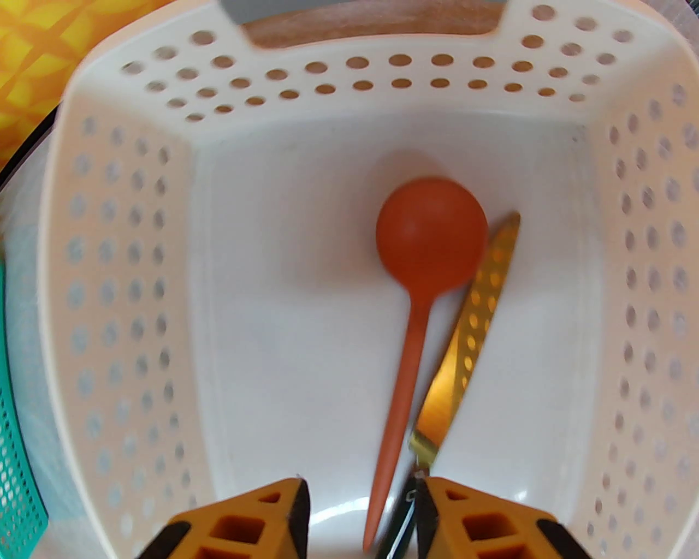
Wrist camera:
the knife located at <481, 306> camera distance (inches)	5.4
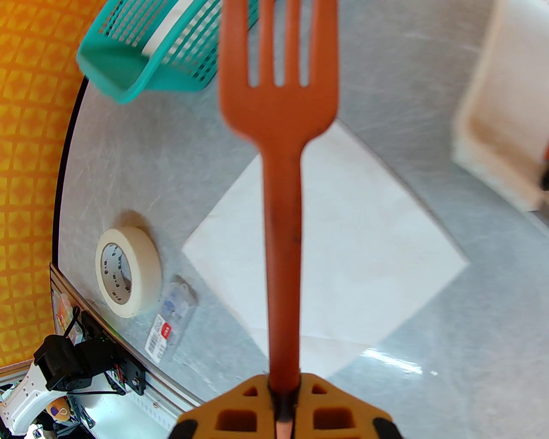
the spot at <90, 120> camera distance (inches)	15.9
